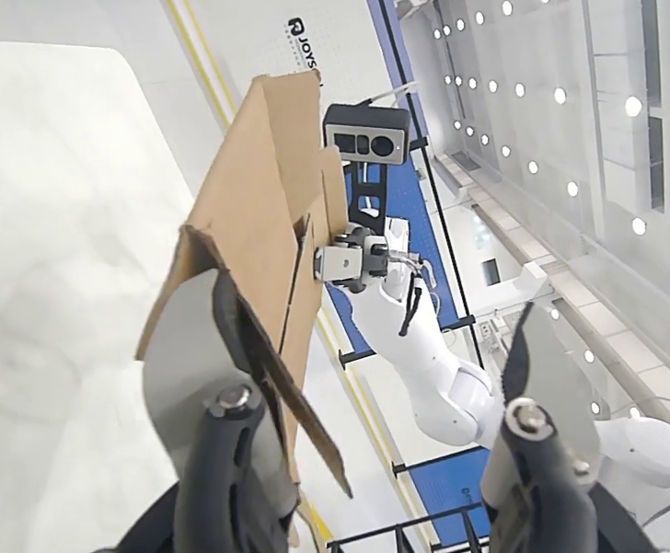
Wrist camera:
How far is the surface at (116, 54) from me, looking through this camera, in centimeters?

56.9 cm or so.

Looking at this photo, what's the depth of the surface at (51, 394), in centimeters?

Maybe 32.5 cm.

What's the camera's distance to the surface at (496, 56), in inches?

Roughly 238.9 in.

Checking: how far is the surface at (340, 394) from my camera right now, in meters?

I'd say 3.298 m.

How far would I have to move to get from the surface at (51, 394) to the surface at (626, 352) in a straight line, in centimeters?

Close to 575.9 cm.

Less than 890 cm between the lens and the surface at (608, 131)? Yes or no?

yes

